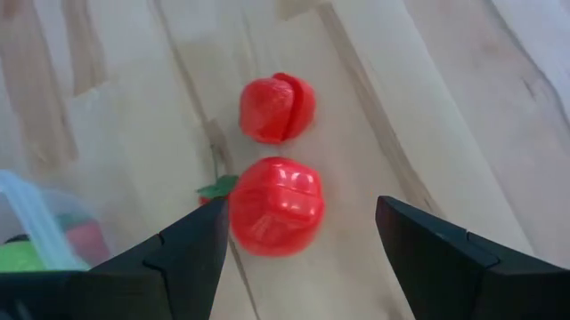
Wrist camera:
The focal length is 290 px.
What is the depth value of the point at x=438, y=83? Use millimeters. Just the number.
193

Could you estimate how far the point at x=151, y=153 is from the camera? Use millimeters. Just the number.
214

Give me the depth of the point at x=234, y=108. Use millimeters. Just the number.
209

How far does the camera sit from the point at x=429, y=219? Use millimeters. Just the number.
85

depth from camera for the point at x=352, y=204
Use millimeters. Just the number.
191

